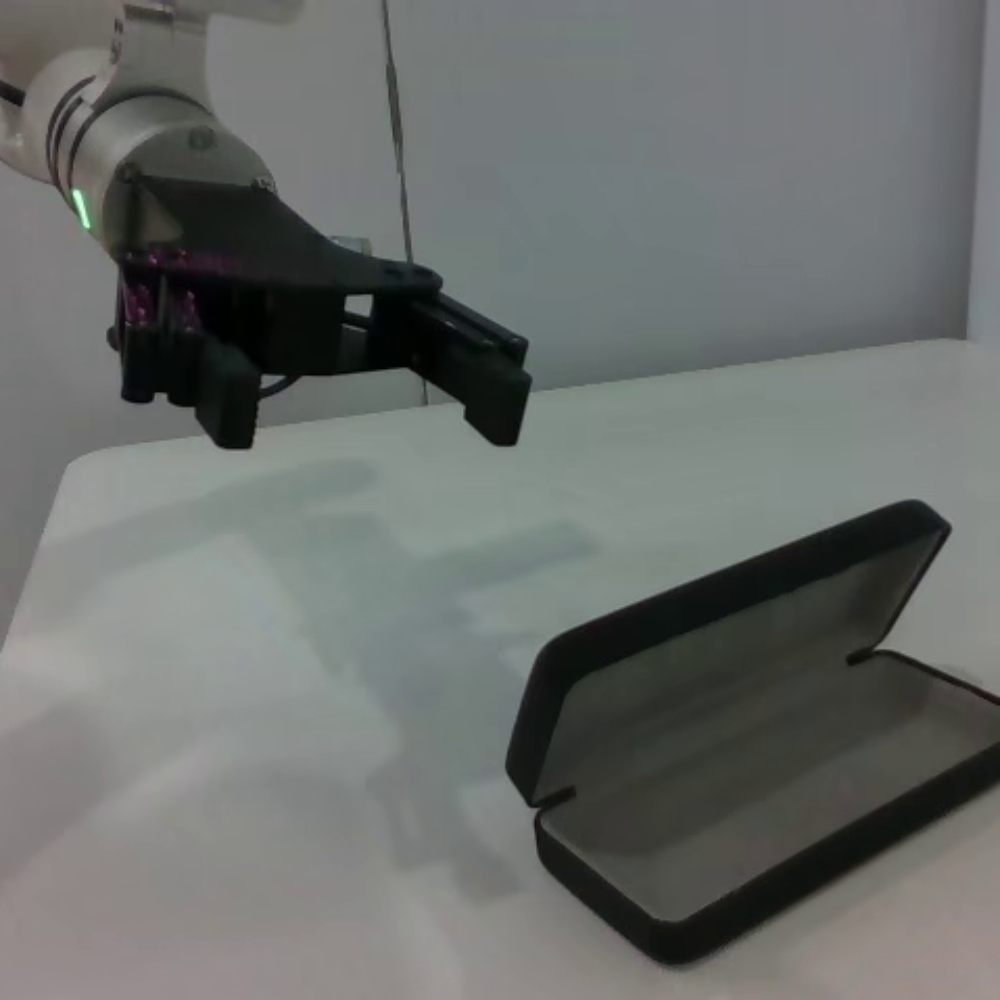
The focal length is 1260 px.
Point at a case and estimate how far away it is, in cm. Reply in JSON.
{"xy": [775, 769], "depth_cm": 43.3}
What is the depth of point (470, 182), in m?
0.786
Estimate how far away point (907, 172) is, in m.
0.863
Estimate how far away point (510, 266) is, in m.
0.818
